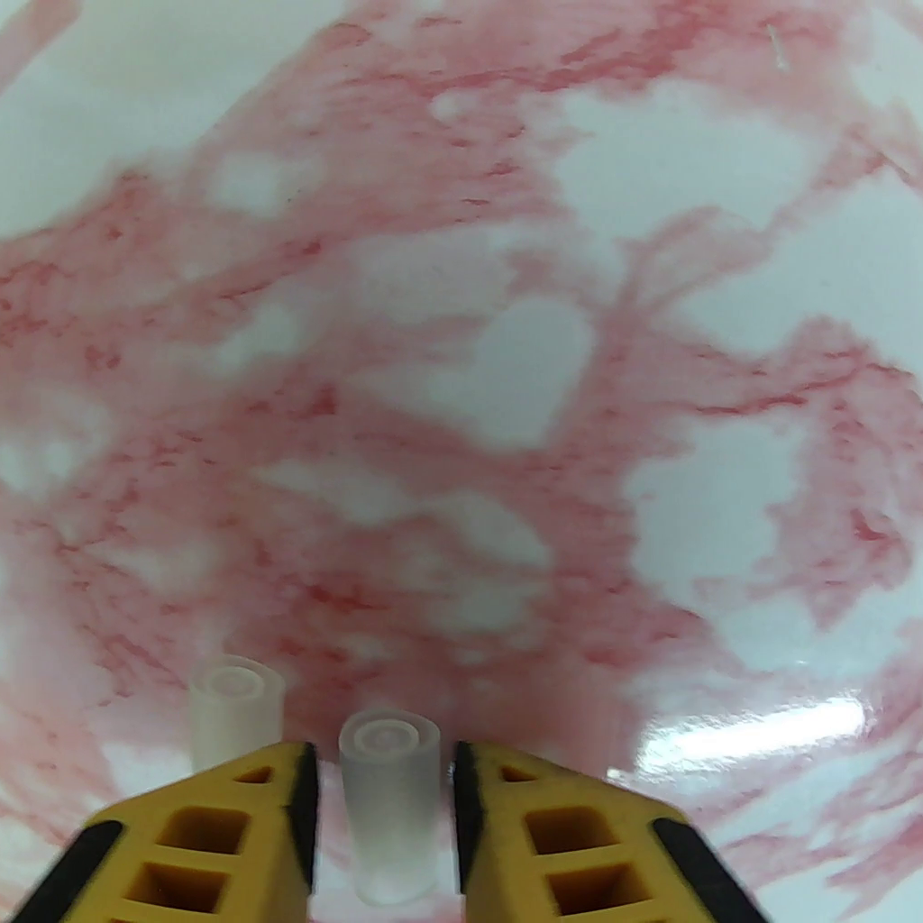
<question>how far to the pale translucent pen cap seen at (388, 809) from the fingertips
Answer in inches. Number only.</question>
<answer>0.5</answer>
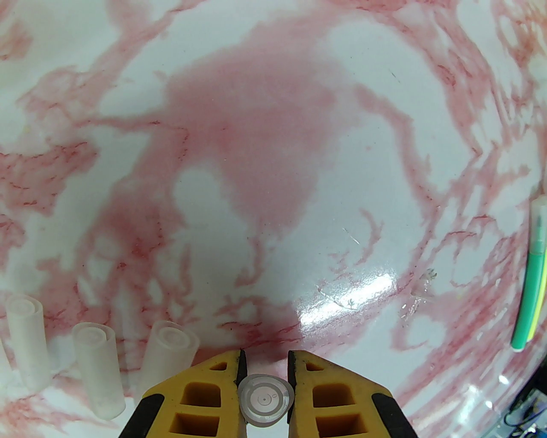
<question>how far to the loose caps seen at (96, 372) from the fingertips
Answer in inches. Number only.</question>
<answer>2.4</answer>
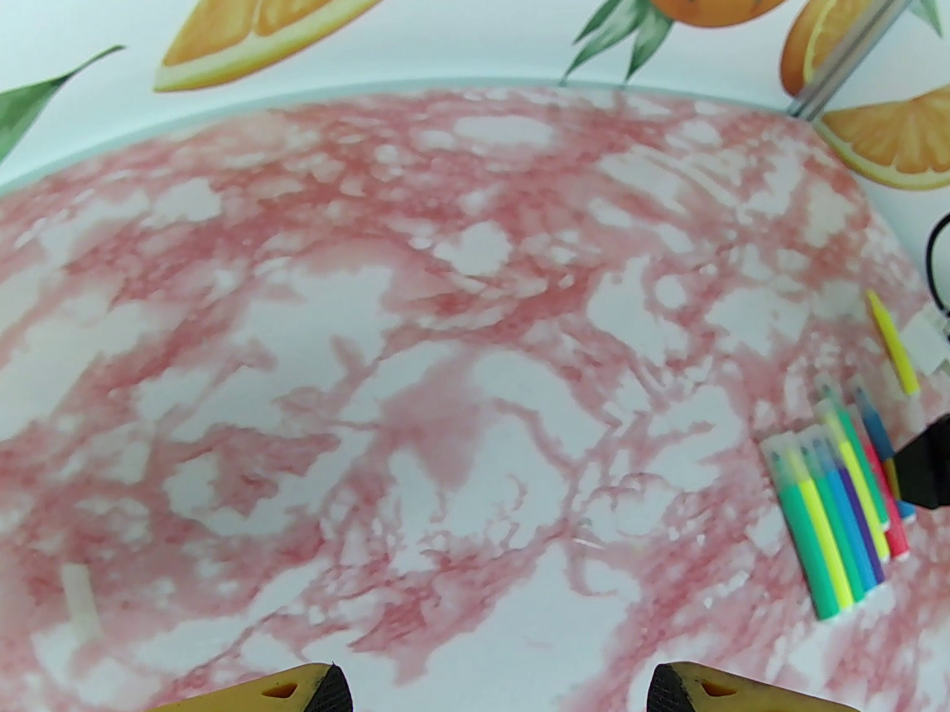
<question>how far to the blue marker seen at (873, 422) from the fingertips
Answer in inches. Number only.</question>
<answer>16.8</answer>
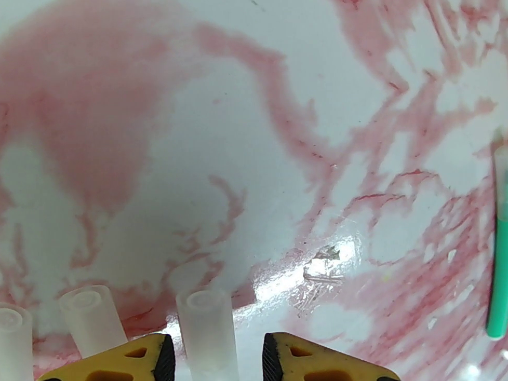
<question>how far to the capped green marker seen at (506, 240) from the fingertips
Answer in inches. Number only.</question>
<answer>6.4</answer>
